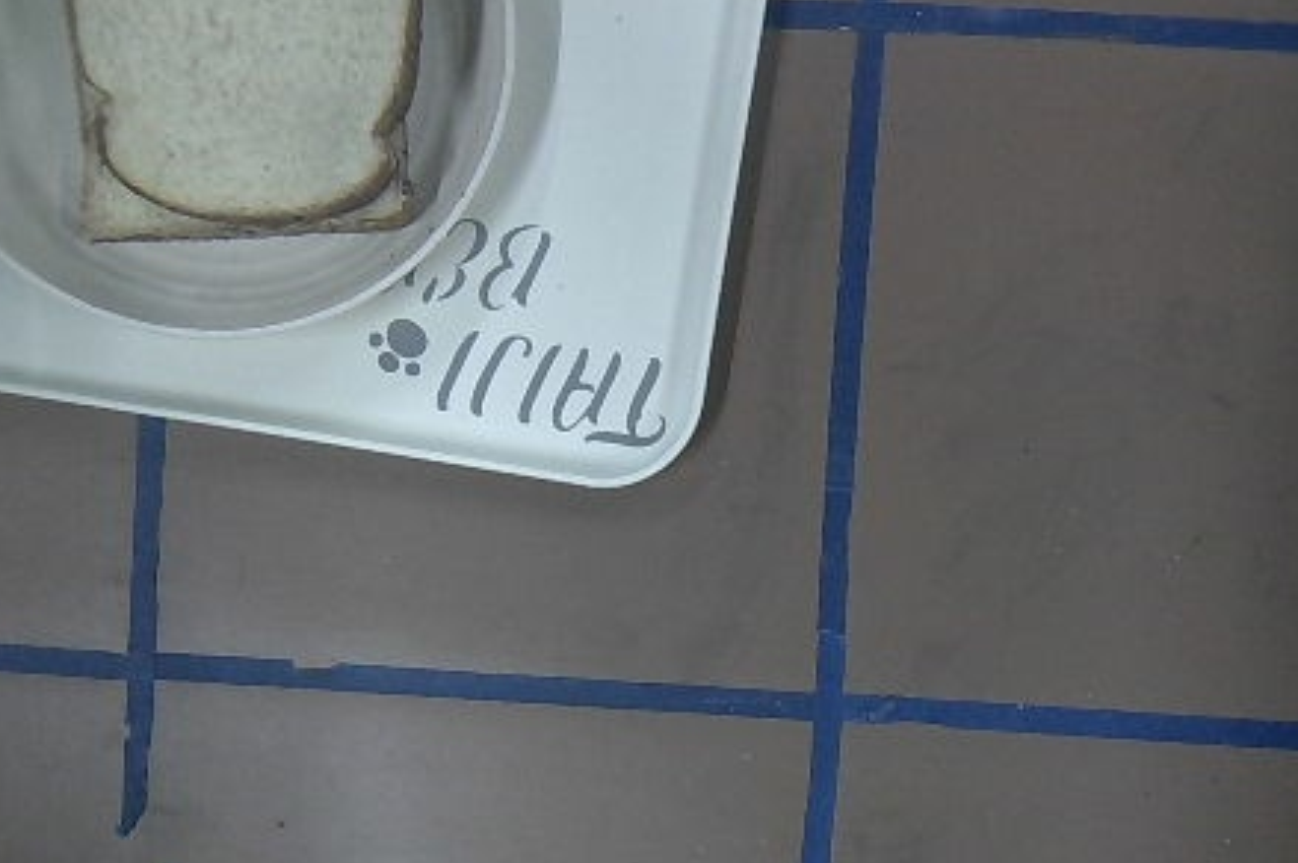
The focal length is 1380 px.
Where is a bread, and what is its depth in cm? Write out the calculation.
Position in the image: (246, 25)
Endpoints: (78, 66), (415, 66)
Span in pixels = 415 − 78 = 337 px
Real span ≈ 10.6 cm
Depth = focal length × real span / span in pixels = 1380 × 10.6 / 337 = 43.4 cm
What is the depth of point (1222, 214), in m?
0.470
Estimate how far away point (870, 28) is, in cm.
47.0
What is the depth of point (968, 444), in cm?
47.7
